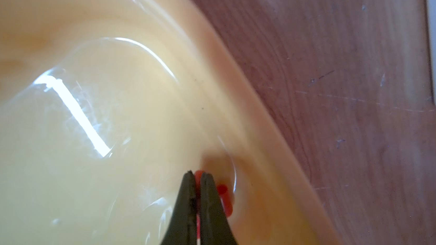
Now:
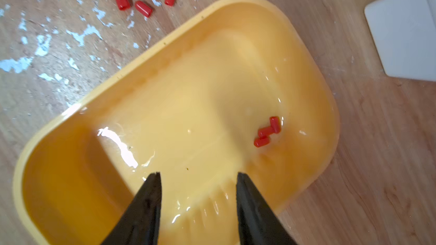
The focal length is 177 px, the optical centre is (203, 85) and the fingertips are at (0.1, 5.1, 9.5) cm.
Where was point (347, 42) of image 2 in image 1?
[379, 48]
